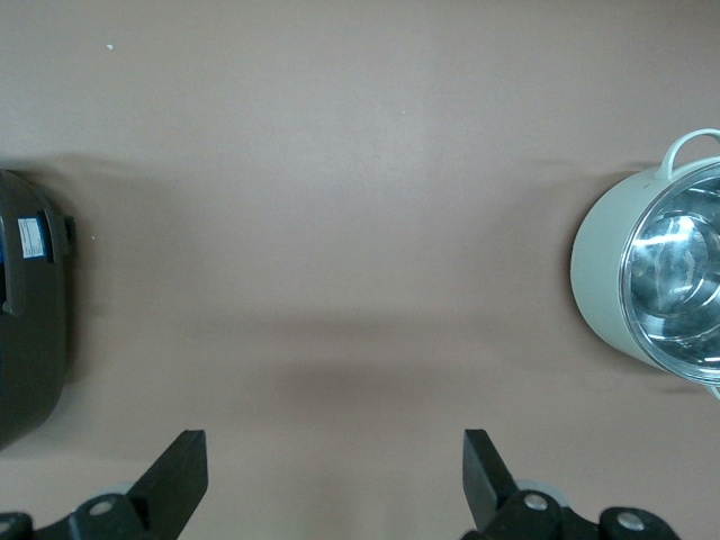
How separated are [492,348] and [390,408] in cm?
16.4

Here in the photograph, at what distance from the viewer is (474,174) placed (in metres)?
0.565

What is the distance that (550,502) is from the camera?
10.2 cm

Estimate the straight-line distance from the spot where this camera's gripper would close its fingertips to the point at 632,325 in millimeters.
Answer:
426

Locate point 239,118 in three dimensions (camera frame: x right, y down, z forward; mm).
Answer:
(-160, -201, 559)

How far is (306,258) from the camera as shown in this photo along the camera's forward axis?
22.89 inches

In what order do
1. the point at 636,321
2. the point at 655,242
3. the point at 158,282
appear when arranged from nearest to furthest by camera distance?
the point at 636,321
the point at 655,242
the point at 158,282

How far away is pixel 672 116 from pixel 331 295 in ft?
1.627

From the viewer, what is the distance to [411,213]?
57.2 cm

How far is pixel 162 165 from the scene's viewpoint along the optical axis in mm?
568

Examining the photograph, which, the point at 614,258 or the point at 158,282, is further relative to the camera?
the point at 158,282

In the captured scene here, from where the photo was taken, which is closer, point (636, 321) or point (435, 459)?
point (636, 321)

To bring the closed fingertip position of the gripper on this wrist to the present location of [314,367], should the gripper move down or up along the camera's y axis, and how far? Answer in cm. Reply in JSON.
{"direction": "down", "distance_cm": 6.5}

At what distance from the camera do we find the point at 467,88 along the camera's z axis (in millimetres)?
551

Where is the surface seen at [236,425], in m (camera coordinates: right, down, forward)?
(-0.179, 0.214, 0.615)

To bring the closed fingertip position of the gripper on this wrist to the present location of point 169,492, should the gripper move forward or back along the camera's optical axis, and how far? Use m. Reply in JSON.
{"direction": "back", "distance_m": 0.042}

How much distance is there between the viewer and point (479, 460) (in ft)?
0.418

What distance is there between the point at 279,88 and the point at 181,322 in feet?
1.107

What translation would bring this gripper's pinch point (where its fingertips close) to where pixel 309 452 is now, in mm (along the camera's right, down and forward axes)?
(-66, 191, 455)

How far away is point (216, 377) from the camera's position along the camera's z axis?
0.606 metres

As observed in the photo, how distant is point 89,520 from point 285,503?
60.1cm

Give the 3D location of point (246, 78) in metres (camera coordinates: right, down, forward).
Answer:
(-0.148, -0.251, 0.552)

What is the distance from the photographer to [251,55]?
0.549 m

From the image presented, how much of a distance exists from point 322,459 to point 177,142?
0.477 m

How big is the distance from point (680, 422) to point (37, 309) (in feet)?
2.785

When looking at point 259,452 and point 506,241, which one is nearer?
point 506,241

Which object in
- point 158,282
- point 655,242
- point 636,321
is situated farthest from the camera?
point 158,282
